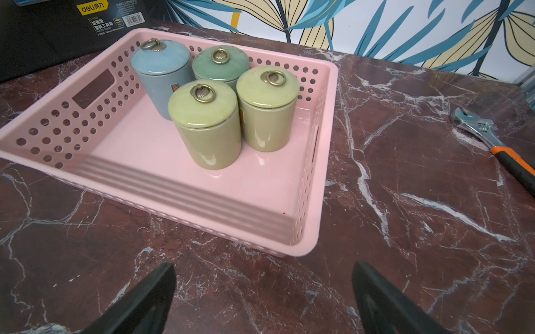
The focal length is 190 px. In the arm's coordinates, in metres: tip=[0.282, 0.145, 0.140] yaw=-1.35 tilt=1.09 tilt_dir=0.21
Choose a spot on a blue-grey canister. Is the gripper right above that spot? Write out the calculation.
Blue-grey canister: pixel (160, 78)
Going straight down, the gripper lands at: (260, 291)
Gap right in the picture ≈ -0.142 m
Gap up in the picture ≈ 0.224 m
Picture right, in the arm's axes = (cos(yaw), sin(yaw)) = (cos(-1.35), sin(-1.35)) = (0.219, -0.976)
Picture up, in the arm's axes = (-sin(yaw), cos(yaw)) = (0.976, 0.219)
Move = gap right × picture right + gap up × picture up = -0.142 × (0.219, -0.976) + 0.224 × (0.976, 0.219) = (0.188, 0.188) m
New position = tip + move = (0.282, 0.145) + (0.188, 0.188) = (0.470, 0.333) m
Distance to move = √(0.188² + 0.188²) = 0.266 m
Lined up (within 0.02 m)? 0.266 ≥ 0.02, so no
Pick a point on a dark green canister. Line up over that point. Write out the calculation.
Dark green canister: pixel (222, 64)
Going straight down, the gripper lands at: (260, 291)
Gap right in the picture ≈ -0.058 m
Gap up in the picture ≈ 0.232 m
Picture right, in the arm's axes = (cos(yaw), sin(yaw)) = (cos(-1.35), sin(-1.35)) = (0.219, -0.976)
Picture up, in the arm's axes = (-sin(yaw), cos(yaw)) = (0.976, 0.219)
Move = gap right × picture right + gap up × picture up = -0.058 × (0.219, -0.976) + 0.232 × (0.976, 0.219) = (0.214, 0.107) m
New position = tip + move = (0.282, 0.145) + (0.214, 0.107) = (0.496, 0.252) m
Distance to move = √(0.214² + 0.107²) = 0.239 m
Lined up before the move (within 0.02 m)? 0.239 ≥ 0.02, so no
